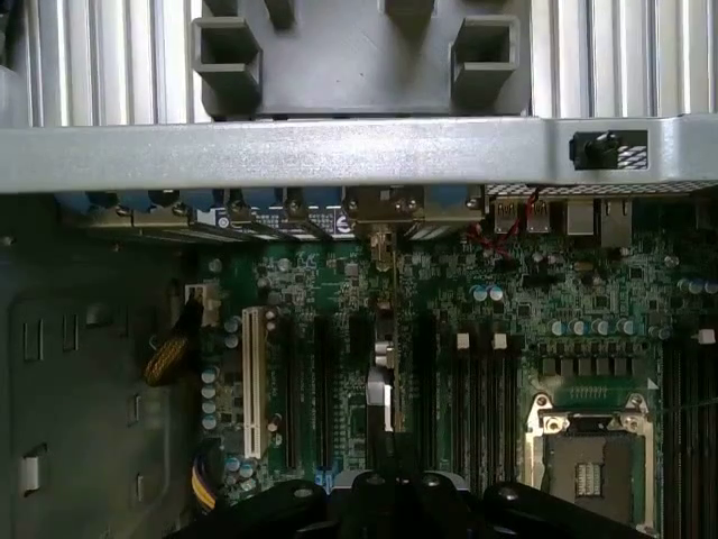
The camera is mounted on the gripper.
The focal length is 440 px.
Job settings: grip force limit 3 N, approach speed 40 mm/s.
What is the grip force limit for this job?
The grip force limit is 3 N.
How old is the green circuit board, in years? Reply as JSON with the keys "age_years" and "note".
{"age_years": null, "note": "The board's age can't be told from the photo."}
Compare the depth of pixel x=494, y=128 and pixel x=219, y=326; which is closer to the camera?
Pixel x=494, y=128
Guess how far the white connector strip at x=254, y=382 is from the lens.
About 25.7 cm
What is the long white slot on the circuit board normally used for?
It is normally used for plugging an expansion card into the board.
What depth does the camera see the processor socket at x=585, y=454 at?
About 25.8 cm
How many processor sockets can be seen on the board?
One processor socket can be seen on the board.
